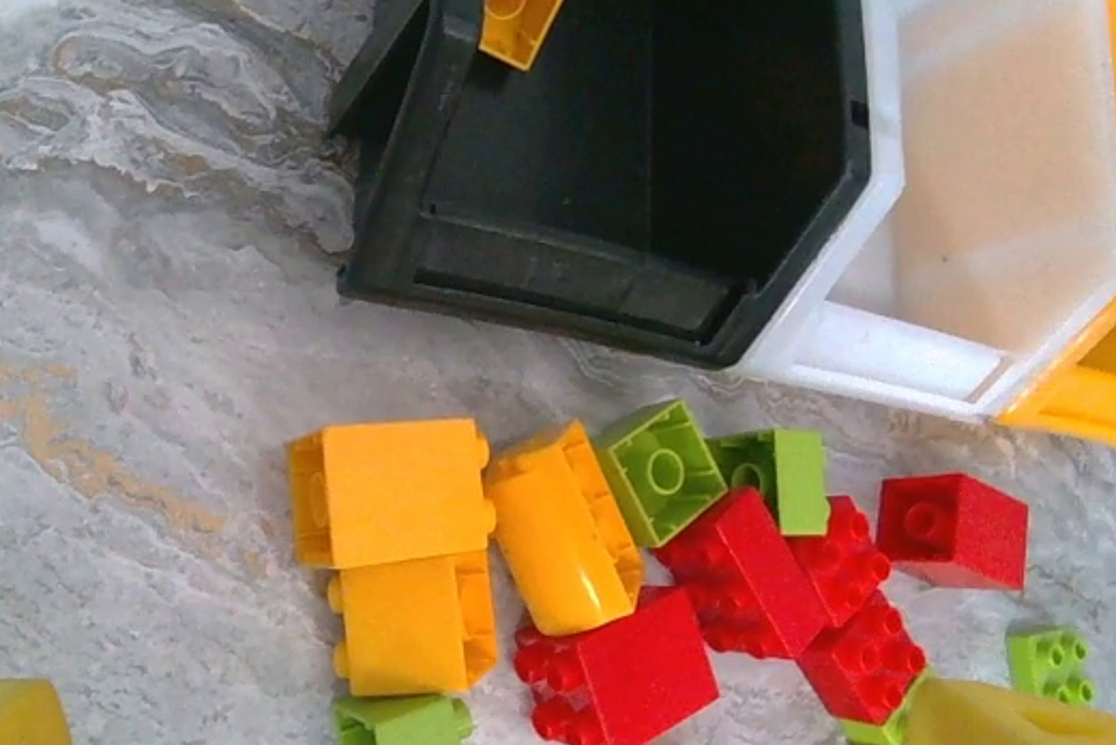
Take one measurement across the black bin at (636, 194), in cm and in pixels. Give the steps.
Actual span ~ 13.7 cm
Edge pixels: (340, 130), (868, 130)
Span in pixels = 868 - 340 = 528 px
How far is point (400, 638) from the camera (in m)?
0.20
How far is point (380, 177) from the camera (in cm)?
18.3
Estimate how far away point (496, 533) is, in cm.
22.3
